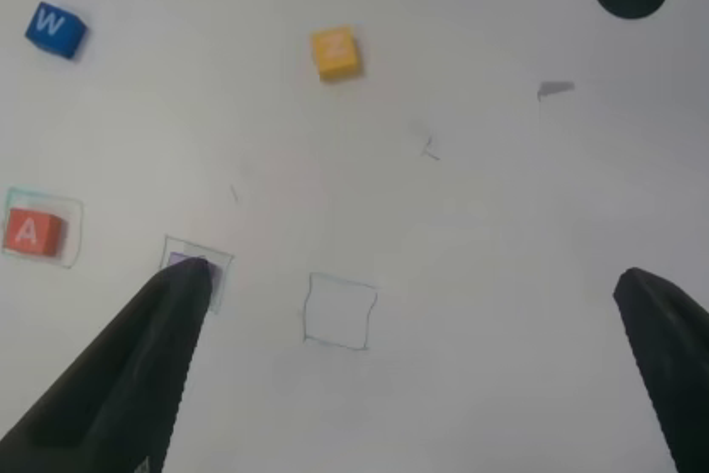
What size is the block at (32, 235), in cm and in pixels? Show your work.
Physical size ≈ 3.2 cm
Edge pixels: (29, 254), (36, 211)
Size in the image = √((36 − 29)² + (254 − 211)²) = 44 px
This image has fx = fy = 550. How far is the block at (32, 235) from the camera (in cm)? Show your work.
Distance = focal length × physical size ÷ size in the image = 550 × 3.2 ÷ 44 = 40.0 cm
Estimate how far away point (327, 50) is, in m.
0.401
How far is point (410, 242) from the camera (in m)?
0.409
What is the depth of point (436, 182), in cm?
41.1
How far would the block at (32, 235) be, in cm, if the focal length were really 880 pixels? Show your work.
Distance = focal length × physical size ÷ size in the image = 880 × 3.2 ÷ 44 = 64.0 cm
